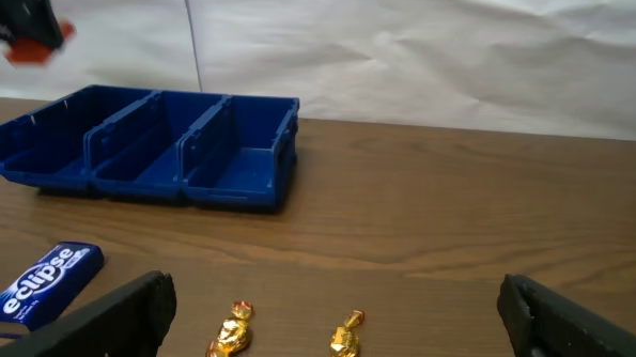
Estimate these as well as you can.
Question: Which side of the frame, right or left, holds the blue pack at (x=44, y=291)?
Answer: left

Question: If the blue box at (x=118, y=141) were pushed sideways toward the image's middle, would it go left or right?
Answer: right

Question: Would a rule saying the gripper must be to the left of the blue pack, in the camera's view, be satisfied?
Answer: no

